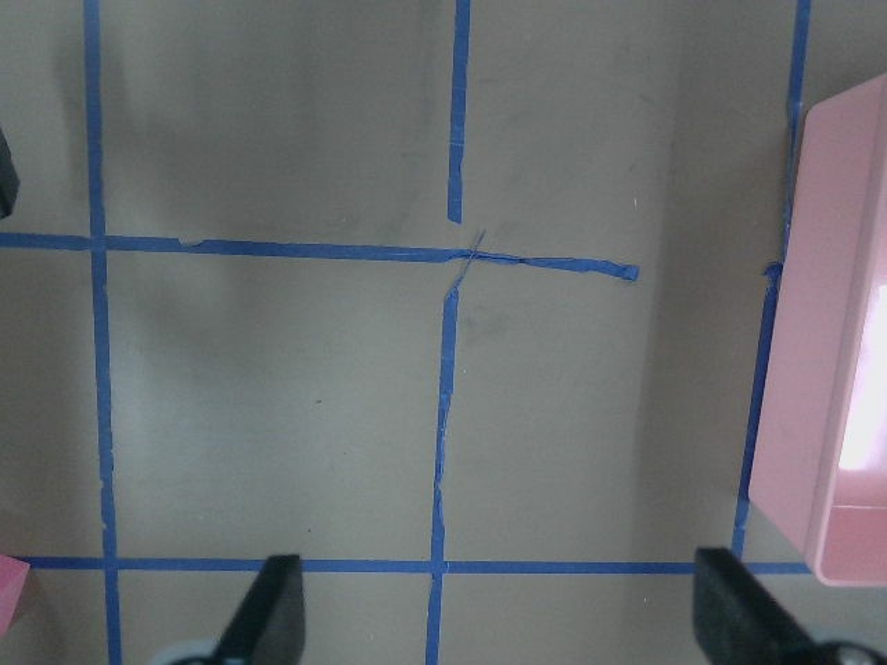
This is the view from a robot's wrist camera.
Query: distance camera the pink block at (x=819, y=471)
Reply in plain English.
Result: That's 16.0 inches.
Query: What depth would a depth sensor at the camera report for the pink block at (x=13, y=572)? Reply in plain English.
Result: The pink block at (x=13, y=572) sits about 18.1 inches away.
